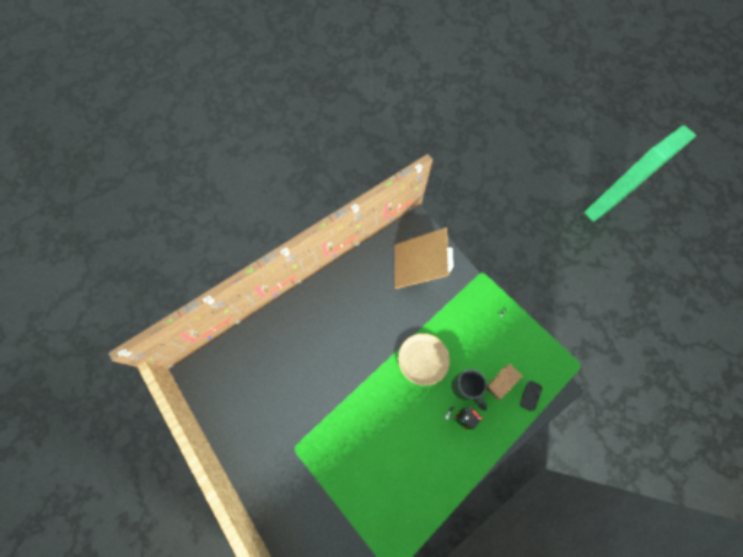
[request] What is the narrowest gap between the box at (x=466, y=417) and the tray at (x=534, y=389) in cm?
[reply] 12.7 centimeters
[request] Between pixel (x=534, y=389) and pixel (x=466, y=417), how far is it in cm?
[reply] 22.8 centimeters
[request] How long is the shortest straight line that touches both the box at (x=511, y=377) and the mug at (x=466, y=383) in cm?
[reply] 1.8 centimeters
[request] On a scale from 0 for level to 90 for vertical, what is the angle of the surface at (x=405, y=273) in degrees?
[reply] 42°
